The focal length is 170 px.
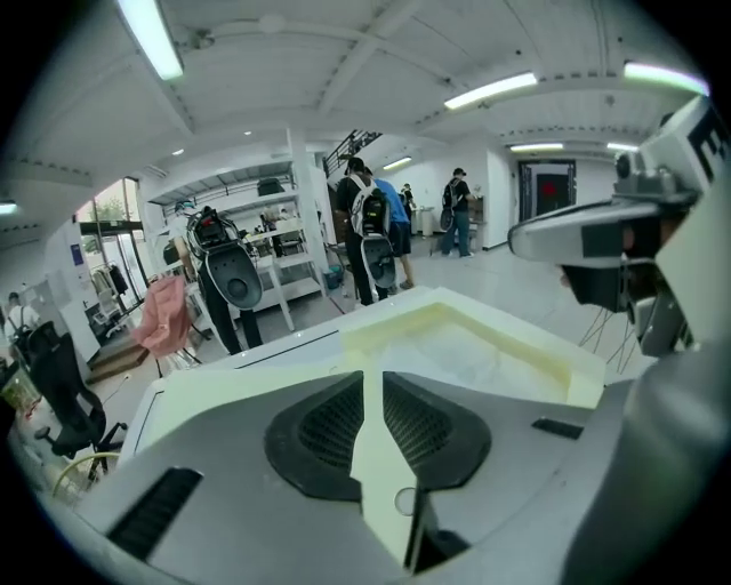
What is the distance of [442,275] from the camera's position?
8.988 feet

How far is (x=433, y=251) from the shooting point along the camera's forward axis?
13.089 ft

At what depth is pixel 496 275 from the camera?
2.476m

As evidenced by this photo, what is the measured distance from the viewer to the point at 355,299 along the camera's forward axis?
2237mm

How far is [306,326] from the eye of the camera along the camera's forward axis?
5.993 ft

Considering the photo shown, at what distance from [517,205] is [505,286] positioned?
4.350 metres

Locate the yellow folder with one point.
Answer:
(457, 343)

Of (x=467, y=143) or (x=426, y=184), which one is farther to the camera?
(x=426, y=184)

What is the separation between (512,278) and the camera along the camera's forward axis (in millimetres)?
2323

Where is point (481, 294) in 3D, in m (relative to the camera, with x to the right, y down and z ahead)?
(1.492, 0.039, 2.070)

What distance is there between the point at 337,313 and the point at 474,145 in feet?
14.919

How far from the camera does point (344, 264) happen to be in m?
2.550

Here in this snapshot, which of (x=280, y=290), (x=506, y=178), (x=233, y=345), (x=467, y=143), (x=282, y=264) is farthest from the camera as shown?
(x=506, y=178)

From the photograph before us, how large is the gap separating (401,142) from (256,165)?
11.931 ft

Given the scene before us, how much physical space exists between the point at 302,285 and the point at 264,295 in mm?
606

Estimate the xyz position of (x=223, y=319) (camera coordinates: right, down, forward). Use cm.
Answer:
(-118.9, 22.8, 114.9)

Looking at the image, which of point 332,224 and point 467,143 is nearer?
point 467,143

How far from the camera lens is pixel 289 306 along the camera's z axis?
2263 mm
